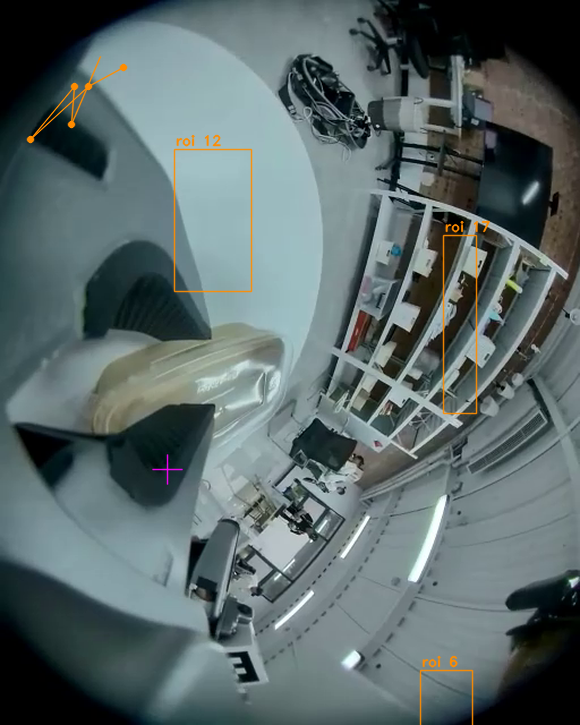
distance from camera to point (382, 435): 2.78m
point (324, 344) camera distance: 2.35m
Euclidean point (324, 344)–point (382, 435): 1.98m
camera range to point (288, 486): 5.40m
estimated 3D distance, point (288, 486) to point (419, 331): 6.15m
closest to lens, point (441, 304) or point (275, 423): Point (441, 304)
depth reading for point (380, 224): 1.41m
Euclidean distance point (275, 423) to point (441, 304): 2.56m
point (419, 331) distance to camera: 2.18m
